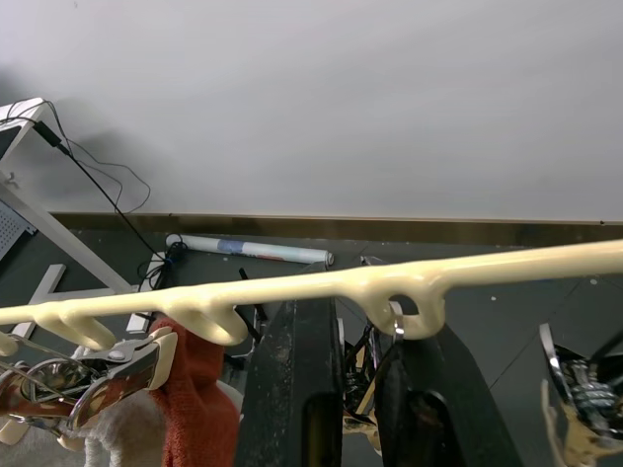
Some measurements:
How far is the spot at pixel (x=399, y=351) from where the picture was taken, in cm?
About 6.7 cm
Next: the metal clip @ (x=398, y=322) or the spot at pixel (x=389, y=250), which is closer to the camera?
The metal clip @ (x=398, y=322)
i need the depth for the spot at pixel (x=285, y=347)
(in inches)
About 2.7 in
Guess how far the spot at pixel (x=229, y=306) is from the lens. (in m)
About 0.075 m
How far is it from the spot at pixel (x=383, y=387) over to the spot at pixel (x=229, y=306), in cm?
About 3.3 cm
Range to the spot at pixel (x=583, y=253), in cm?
About 6.2 cm
